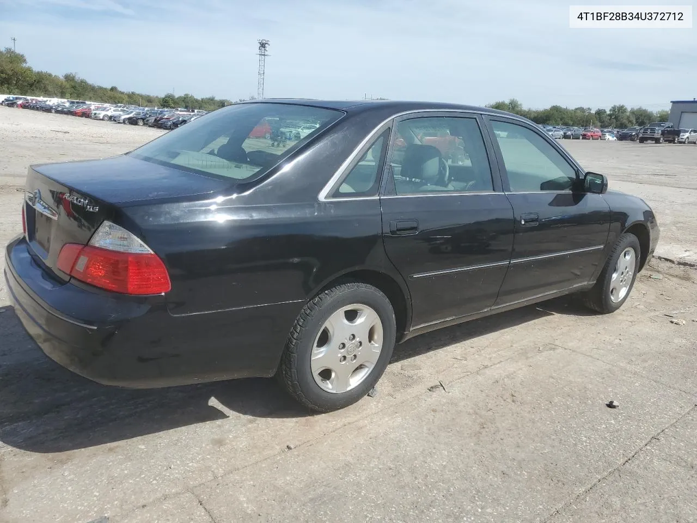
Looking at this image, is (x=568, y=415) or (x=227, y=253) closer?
(x=227, y=253)

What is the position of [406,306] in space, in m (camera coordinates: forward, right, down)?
(3.36, 0.33, 0.26)

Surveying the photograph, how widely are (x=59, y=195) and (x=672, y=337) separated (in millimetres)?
4519

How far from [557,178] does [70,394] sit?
3.57 meters

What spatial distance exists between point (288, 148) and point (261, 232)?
57cm

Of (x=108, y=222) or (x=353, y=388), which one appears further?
(x=353, y=388)

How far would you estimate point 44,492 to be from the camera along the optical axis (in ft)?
7.85

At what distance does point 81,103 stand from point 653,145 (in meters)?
61.5

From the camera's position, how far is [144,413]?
10.0 ft

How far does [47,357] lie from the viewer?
2.65 meters

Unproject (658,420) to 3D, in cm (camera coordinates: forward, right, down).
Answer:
(333, 177, 91)

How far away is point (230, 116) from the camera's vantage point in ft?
12.3

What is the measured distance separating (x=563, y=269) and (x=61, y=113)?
220 ft

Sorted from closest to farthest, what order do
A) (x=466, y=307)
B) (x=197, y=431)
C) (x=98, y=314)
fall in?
(x=98, y=314) < (x=197, y=431) < (x=466, y=307)

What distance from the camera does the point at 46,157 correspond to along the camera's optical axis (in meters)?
15.4

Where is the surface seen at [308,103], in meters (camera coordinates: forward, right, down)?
(3.57, -0.25, -0.97)

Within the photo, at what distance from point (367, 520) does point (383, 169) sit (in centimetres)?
178

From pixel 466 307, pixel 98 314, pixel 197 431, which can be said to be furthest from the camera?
pixel 466 307

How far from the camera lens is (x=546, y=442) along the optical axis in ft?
10.0

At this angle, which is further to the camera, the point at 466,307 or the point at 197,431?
the point at 466,307

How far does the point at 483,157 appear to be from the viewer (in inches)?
151

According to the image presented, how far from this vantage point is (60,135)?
2656 cm

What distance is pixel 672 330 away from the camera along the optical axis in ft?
16.0
